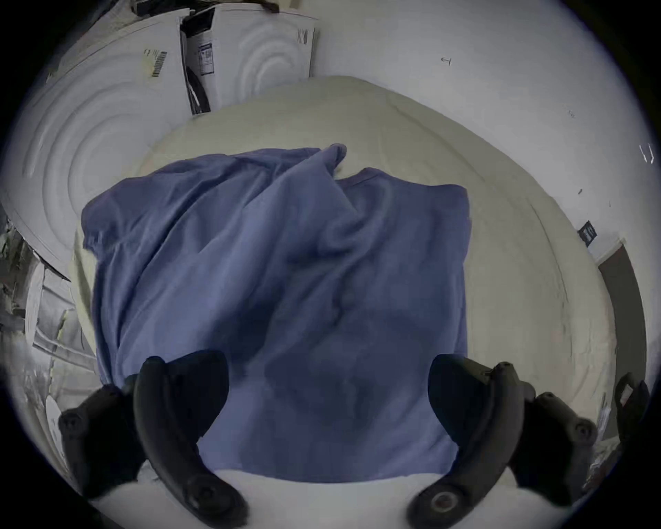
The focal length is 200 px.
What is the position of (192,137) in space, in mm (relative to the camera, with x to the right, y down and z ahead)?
(-237, -219, 231)

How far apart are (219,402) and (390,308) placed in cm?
12.1

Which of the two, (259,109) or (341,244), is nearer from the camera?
(341,244)

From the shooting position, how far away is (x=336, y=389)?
107 mm

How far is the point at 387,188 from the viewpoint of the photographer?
19.3 cm

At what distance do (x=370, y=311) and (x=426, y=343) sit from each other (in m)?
0.050

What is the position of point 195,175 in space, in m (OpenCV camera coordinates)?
(-0.137, -0.091, 0.154)

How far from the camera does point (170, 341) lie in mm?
90

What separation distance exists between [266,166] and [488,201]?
31.8 cm

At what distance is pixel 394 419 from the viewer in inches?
3.84

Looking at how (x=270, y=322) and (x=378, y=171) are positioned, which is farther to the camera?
(x=378, y=171)

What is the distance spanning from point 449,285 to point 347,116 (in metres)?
0.341

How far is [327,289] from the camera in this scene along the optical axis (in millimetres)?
135

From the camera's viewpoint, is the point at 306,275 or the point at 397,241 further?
the point at 397,241

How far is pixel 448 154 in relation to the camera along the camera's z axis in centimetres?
28.3

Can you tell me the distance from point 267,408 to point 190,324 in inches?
2.73

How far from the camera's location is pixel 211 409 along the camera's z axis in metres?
0.055

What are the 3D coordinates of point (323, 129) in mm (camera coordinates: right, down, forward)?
(-12, -208, 254)

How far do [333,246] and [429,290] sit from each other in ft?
0.282

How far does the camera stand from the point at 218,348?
10.0 centimetres

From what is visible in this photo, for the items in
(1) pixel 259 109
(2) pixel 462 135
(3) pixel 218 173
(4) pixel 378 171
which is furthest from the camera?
(2) pixel 462 135

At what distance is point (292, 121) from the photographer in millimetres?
264

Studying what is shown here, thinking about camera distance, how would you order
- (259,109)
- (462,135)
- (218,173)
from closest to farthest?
(218,173) → (259,109) → (462,135)
